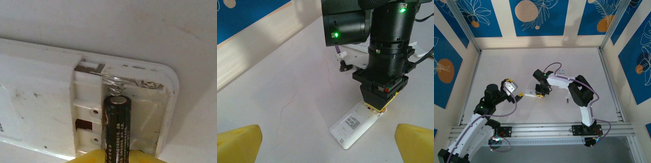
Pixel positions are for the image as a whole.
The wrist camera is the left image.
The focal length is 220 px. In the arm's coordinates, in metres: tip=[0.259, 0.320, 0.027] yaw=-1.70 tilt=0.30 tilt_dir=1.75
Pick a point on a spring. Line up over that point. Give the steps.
Spring: at (115, 82)
Spot straight below the gripper: (118, 160)
Offset right in the picture ≈ -0.001 m
Offset up in the picture ≈ 0.040 m
Picture right, in the arm's axes = (cos(yaw), sin(yaw)) = (cos(-1.70), sin(-1.70)) = (-0.129, -0.992)
Picture up, in the arm's axes = (-sin(yaw), cos(yaw)) = (0.992, -0.129)
Move = offset right × picture right + offset up × picture up = -0.001 × (-0.129, -0.992) + 0.040 × (0.992, -0.129) = (0.040, -0.004) m
Goal = tip + move = (0.259, 0.320) + (0.040, -0.004) = (0.299, 0.316) m
Distance to move = √(0.040² + (-0.004)²) = 0.040 m
Already lined up (within 0.02 m)? 0.040 ≥ 0.02, so no
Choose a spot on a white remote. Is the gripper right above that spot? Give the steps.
White remote: at (7, 105)
Spot straight below the gripper: (118, 160)
Offset right in the picture ≈ -0.046 m
Offset up in the picture ≈ 0.024 m
Picture right, in the arm's axes = (cos(yaw), sin(yaw)) = (cos(-1.70), sin(-1.70)) = (-0.129, -0.992)
Picture up, in the arm's axes = (-sin(yaw), cos(yaw)) = (0.992, -0.129)
Move = offset right × picture right + offset up × picture up = -0.046 × (-0.129, -0.992) + 0.024 × (0.992, -0.129) = (0.030, 0.043) m
Goal = tip + move = (0.259, 0.320) + (0.030, 0.043) = (0.289, 0.363) m
Distance to move = √(0.030² + 0.043²) = 0.052 m
Lined up (within 0.02 m)? 0.052 ≥ 0.02, so no
